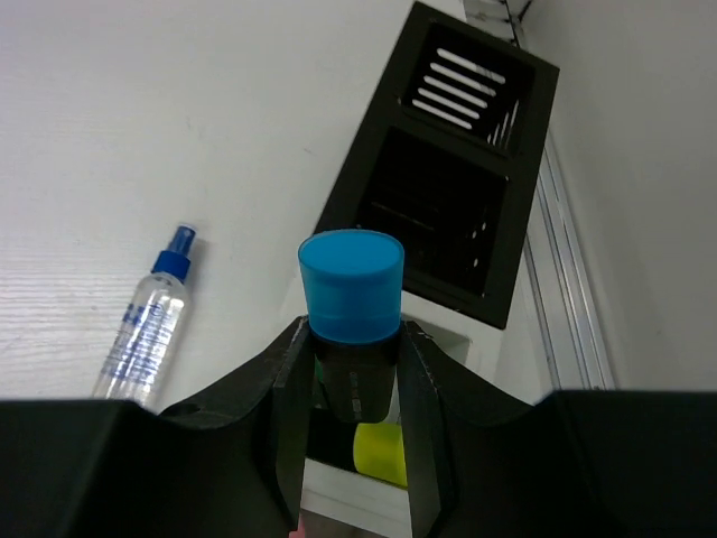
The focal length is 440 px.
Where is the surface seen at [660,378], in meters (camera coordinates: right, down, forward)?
(0.263, 0.095, 0.375)

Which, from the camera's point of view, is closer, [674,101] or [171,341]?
[171,341]

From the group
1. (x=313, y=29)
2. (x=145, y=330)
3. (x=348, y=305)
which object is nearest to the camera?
(x=348, y=305)

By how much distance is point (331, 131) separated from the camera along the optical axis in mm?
387

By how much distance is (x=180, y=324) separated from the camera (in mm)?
303

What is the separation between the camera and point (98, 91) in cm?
35.2

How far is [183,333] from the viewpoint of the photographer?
0.306m

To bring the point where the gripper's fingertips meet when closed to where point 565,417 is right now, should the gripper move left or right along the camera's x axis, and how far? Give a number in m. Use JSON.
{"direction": "right", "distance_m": 0.016}

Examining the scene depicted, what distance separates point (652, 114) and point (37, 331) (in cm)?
51.0

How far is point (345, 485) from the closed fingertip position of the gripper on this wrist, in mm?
71

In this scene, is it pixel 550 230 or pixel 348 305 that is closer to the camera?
pixel 348 305

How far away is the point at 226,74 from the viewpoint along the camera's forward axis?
383 mm

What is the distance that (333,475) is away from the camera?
0.574 ft

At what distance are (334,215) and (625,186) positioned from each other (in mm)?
330

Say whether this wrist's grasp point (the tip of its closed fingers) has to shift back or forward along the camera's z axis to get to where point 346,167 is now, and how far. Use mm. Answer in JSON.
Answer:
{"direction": "forward", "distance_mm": 78}

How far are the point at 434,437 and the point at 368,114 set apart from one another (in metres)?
0.200

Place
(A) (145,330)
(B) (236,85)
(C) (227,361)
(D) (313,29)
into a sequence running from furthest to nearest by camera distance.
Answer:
(D) (313,29) > (B) (236,85) > (C) (227,361) > (A) (145,330)

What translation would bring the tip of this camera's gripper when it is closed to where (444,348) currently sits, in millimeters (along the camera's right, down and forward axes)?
(45, 20, 74)

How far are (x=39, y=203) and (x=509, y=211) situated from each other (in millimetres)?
320

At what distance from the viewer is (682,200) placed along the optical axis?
35.7 cm

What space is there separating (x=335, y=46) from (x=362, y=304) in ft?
1.227

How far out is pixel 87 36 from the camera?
366mm

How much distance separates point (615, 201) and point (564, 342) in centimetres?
14.9

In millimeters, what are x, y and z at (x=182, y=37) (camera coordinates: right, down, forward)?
(-152, -203, 386)

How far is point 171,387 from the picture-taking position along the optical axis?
29.3 cm

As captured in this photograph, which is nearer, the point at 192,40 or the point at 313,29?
the point at 192,40

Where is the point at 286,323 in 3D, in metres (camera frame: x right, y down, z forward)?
(-0.030, 0.025, 0.197)
